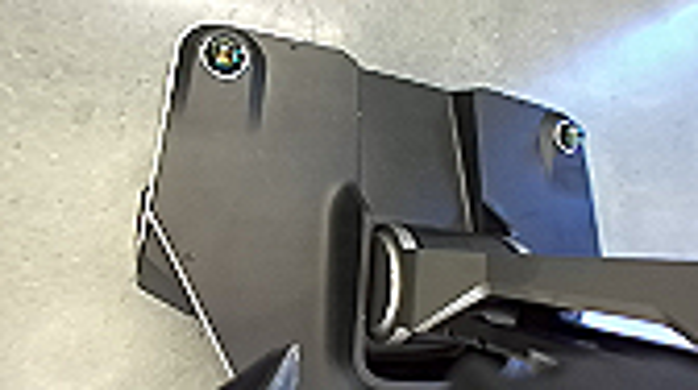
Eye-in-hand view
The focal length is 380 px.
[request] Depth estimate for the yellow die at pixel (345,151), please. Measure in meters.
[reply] I don't see any yellow die in this image.
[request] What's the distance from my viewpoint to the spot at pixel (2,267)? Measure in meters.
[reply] about 0.607 meters
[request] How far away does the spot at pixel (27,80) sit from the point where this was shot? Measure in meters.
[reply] about 0.637 meters
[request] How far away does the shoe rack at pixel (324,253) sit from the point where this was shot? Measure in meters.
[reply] I can't spot any shoe rack.
